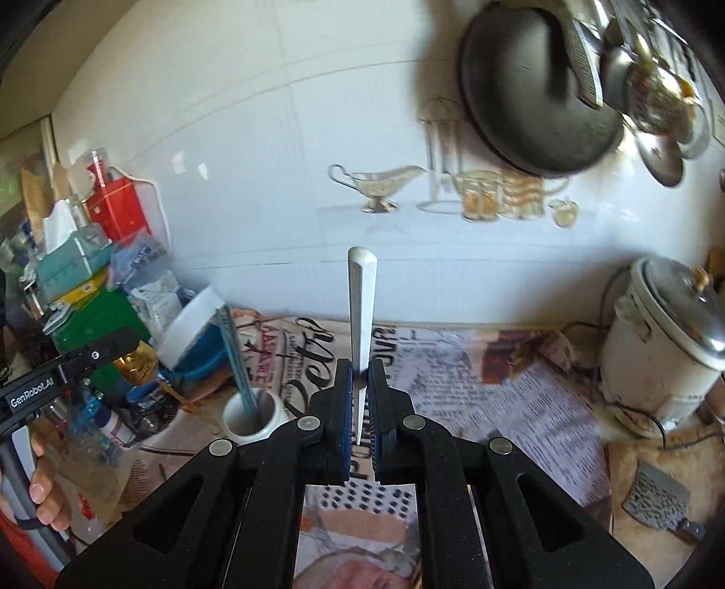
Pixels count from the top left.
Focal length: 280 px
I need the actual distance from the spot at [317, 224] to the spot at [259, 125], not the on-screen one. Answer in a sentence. The direct distance between the spot at [317, 224] and the spot at [259, 125] works out to 18.5 cm.
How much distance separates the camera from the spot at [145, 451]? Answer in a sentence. From the viewpoint of this photo, the spot at [145, 451] is 36.7 cm away.
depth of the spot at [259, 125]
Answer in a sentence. Seen from the camera, the spot at [259, 125] lies at a depth of 34.0 cm.
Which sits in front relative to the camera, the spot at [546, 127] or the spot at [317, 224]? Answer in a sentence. Of the two, the spot at [546, 127] and the spot at [317, 224], the one nearest the camera is the spot at [546, 127].
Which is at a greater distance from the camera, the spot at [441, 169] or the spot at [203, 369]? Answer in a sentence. Of the spot at [441, 169] and the spot at [203, 369], the more distant from the viewpoint is the spot at [203, 369].
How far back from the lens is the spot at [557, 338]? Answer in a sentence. The spot at [557, 338] has a depth from the camera of 39.4 cm.
